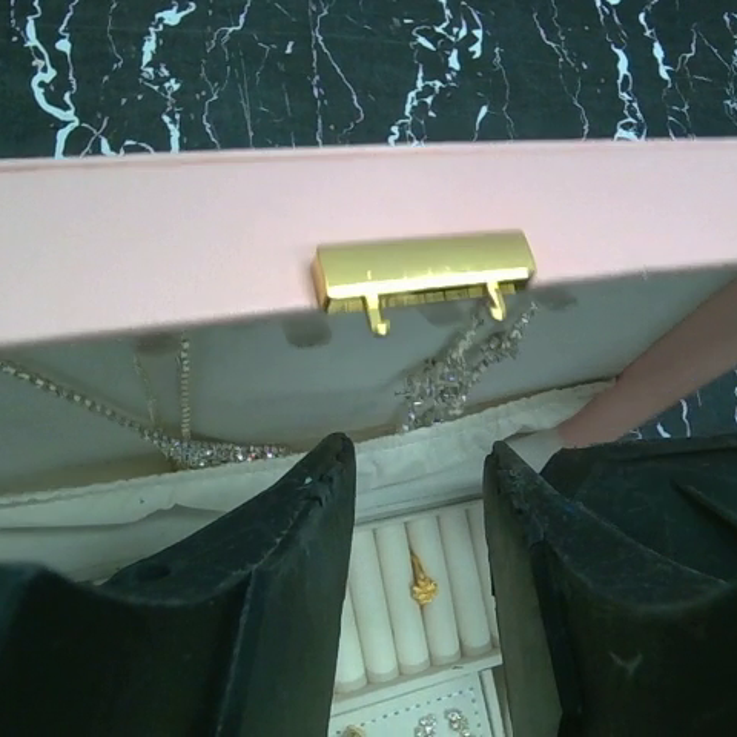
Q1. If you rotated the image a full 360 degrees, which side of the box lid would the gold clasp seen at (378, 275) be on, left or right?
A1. right

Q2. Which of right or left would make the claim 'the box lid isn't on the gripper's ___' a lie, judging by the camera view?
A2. left

